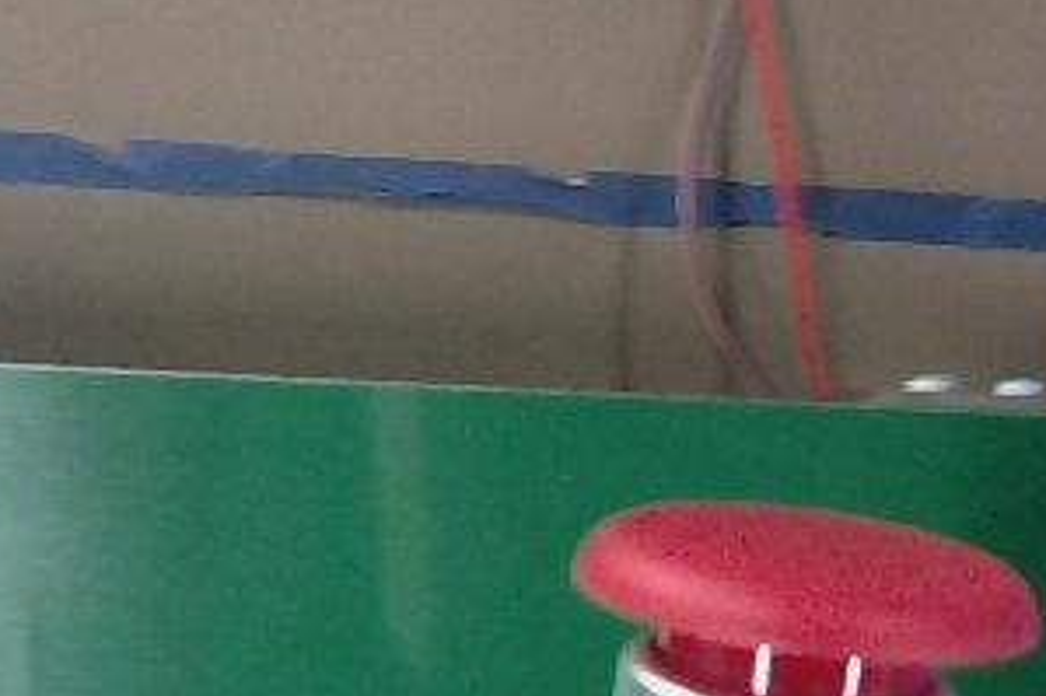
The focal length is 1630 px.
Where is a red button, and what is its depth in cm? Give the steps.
Pixel: (806, 589)
Endpoints: (575, 556), (1037, 614)
Size in pixels = sqrt((1037 - 575)^2 + (614 - 556)^2) = 466 px
Physical size: about 4.2 cm
Depth = focal length * physical size / size in pixels = 1630 * 4.2 / 466 = 14.7 cm
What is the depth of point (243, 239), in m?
0.326
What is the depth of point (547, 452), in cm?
26.1
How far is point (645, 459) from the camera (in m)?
0.261
